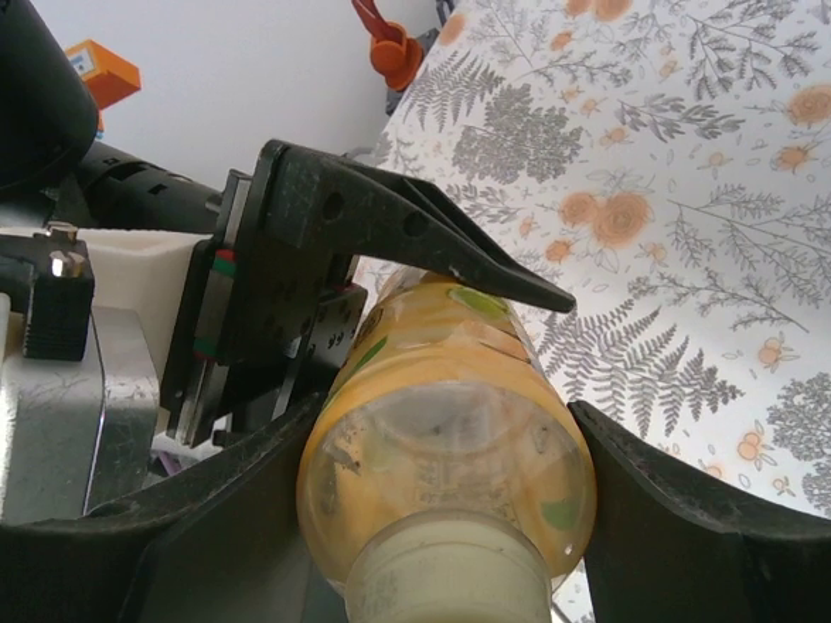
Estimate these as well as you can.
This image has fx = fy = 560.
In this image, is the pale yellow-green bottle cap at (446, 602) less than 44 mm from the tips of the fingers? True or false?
false

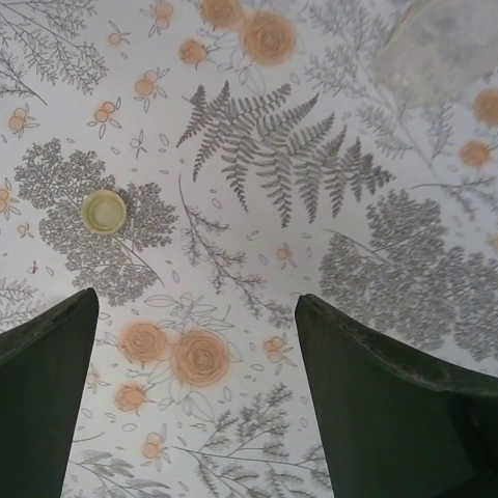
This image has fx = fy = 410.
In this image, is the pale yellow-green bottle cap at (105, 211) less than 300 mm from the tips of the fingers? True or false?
true

